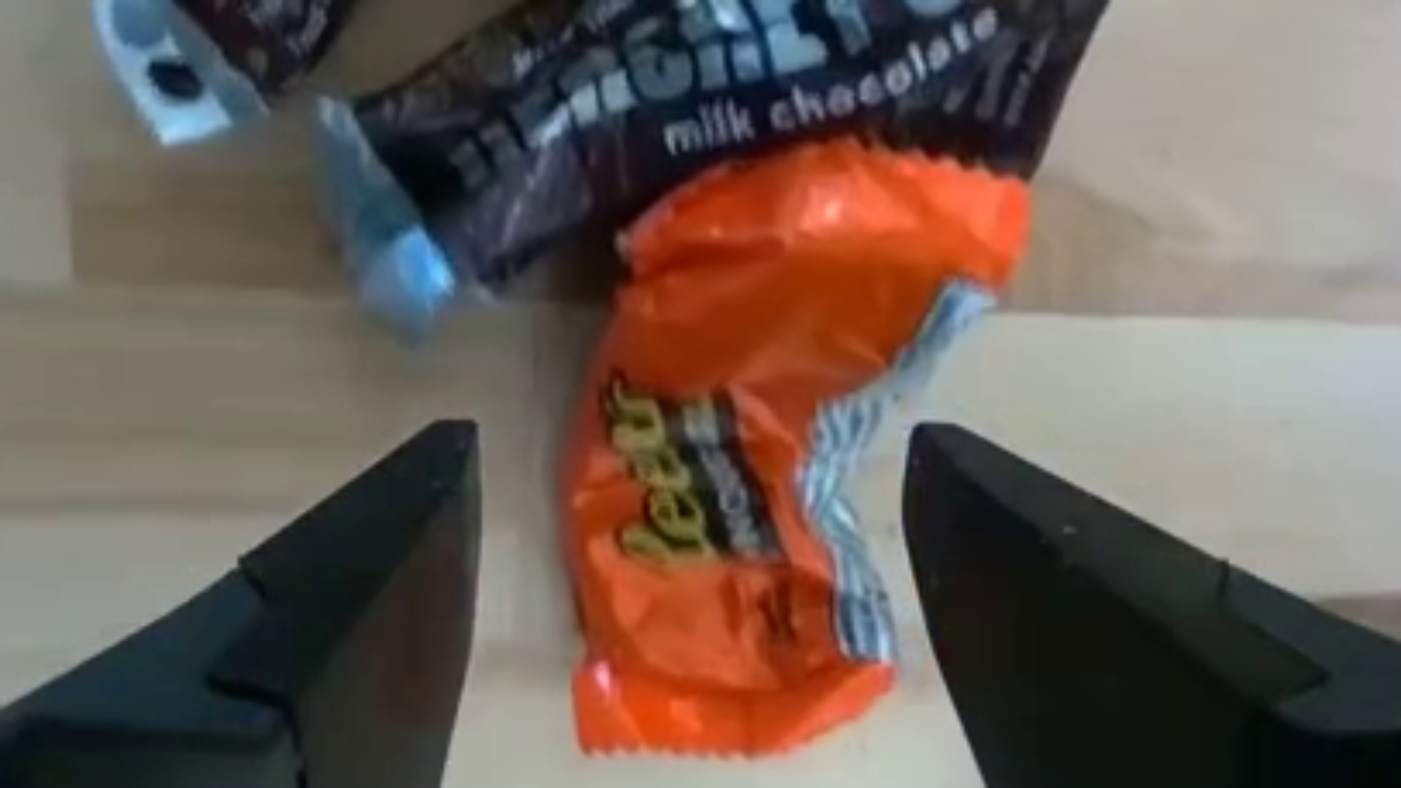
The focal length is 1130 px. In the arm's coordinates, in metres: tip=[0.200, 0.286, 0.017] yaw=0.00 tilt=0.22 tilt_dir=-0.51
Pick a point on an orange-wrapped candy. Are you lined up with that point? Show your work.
Orange-wrapped candy: at (759, 442)
Spot straight below the gripper: (714, 462)
Gap right in the picture ≈ 0.004 m
Gap up in the picture ≈ 0.002 m
Picture right, in the arm's axes = (cos(yaw), sin(yaw)) = (cos(0.00), sin(0.00)) = (1.000, 0.000)
Picture up, in the arm's axes = (-sin(yaw), cos(yaw)) = (0.000, 1.000)
Move = gap right · picture right + gap up · picture up = 0.004 · (1.000, 0.000) + 0.002 · (0.000, 1.000) = (0.004, 0.002) m
Target = tip + move = (0.200, 0.286) + (0.004, 0.002) = (0.204, 0.288) m
Distance to move = √(0.004² + 0.002²) = 0.004 m
Lined up (within 0.02 m)? 0.004 < 0.02, so yes
